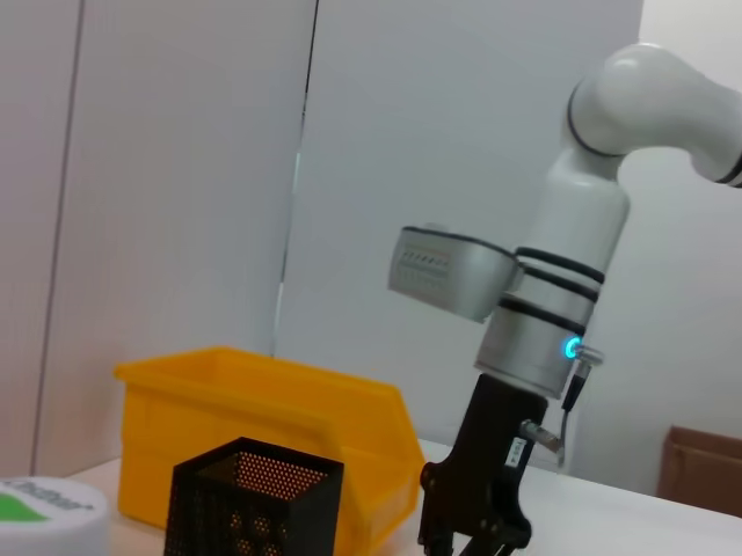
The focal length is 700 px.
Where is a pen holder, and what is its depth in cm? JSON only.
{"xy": [255, 502], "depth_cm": 35.4}
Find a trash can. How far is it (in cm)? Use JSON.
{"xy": [267, 423], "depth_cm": 48.8}
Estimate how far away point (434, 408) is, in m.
0.922
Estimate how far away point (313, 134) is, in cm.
95.3
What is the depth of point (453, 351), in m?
0.911
